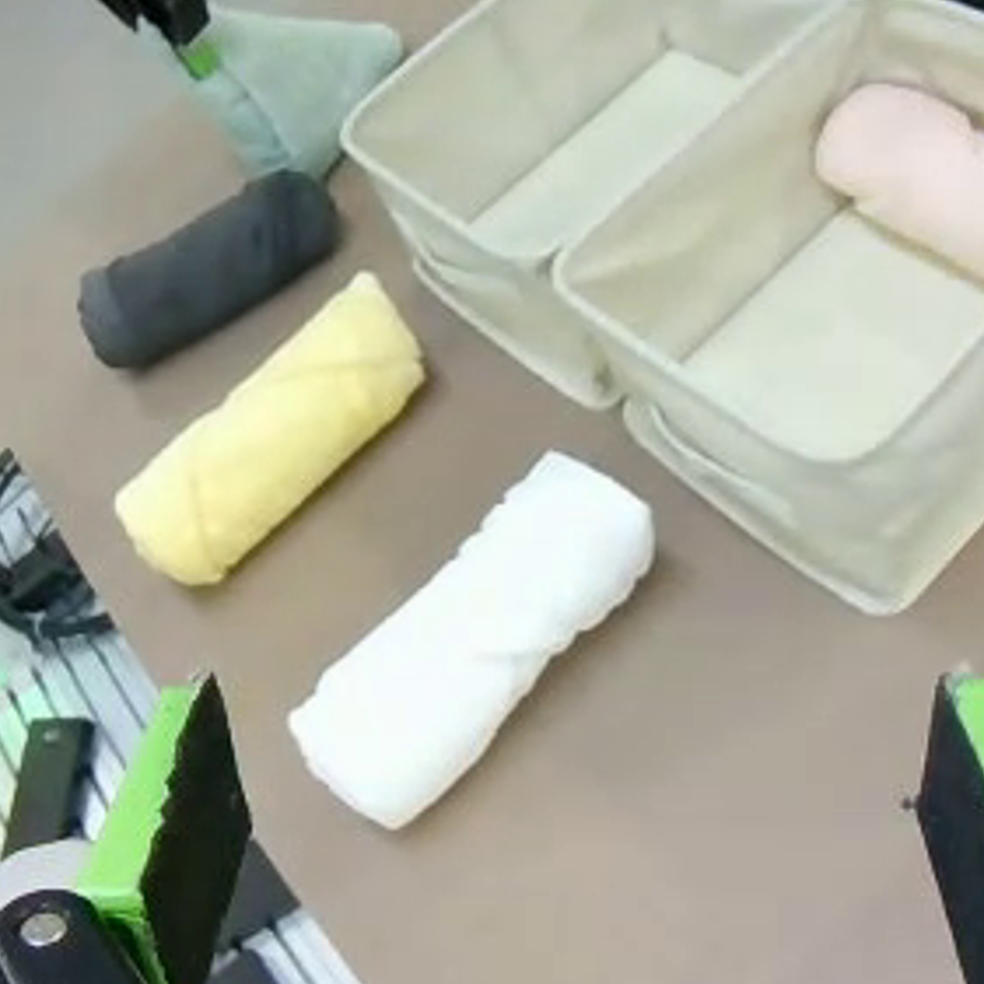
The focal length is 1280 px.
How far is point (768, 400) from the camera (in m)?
0.738
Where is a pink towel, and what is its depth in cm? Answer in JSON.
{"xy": [908, 159], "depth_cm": 71.4}
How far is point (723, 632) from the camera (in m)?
0.664
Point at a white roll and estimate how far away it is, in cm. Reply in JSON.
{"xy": [407, 705], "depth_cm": 61.8}
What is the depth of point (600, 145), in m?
0.916
